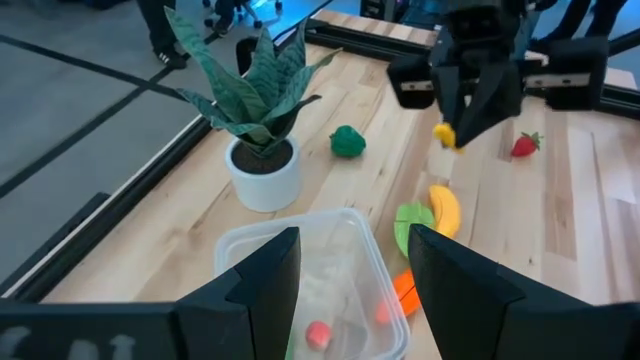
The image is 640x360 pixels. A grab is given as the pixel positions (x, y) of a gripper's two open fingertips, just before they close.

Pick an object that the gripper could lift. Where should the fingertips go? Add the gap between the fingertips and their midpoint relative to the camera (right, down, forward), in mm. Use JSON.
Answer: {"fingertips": [[515, 135], [526, 163]], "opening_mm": 68, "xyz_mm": [331, -58, 539]}

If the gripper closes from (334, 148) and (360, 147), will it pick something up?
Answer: No

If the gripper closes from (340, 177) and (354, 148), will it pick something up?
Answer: No

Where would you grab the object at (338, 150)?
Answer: [[325, 142], [368, 150]]

